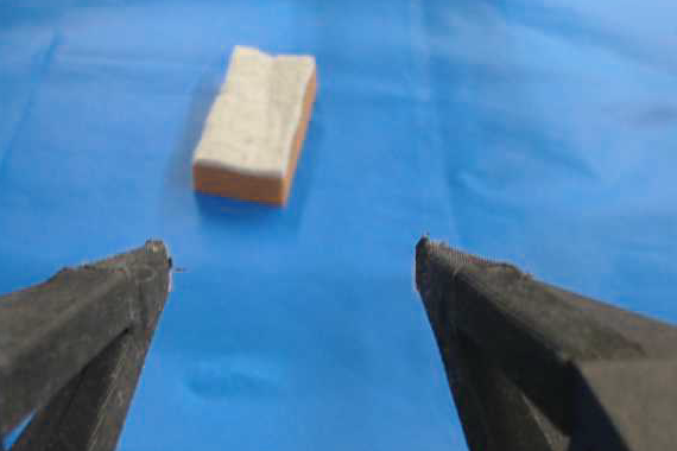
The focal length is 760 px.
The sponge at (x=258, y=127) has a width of 6 centimetres.
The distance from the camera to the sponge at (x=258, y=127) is 45 centimetres.
